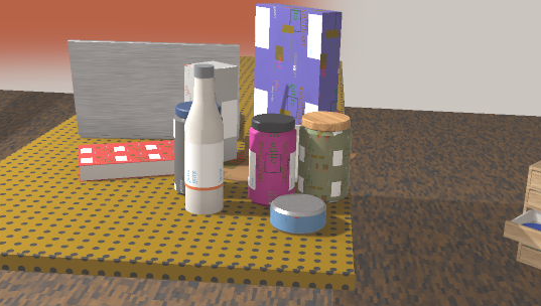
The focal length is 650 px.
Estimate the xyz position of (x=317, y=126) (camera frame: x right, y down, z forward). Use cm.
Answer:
(7.6, -4.3, 103.4)

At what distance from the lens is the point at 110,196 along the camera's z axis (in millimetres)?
1086

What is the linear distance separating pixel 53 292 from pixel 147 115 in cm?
149.2

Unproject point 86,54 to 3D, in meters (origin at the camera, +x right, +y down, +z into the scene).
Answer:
(-0.370, -0.198, 1.313)

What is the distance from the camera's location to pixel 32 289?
2.621m

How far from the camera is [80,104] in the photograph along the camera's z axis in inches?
53.75

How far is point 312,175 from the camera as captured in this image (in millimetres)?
1057

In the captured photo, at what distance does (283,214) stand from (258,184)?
110 millimetres

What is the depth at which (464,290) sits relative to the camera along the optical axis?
2.660 metres

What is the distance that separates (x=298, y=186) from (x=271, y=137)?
12.0cm

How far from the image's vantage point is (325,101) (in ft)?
4.290

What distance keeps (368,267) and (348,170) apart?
1855 mm

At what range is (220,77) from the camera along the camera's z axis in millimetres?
1204

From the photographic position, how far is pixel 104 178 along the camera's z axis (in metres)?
1.162

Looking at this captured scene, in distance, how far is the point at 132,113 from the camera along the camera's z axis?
4.521 feet

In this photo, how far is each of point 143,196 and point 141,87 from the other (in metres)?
0.339

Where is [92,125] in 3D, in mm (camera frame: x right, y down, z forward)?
(-378, -59, 1390)

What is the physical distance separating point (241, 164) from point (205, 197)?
0.809ft
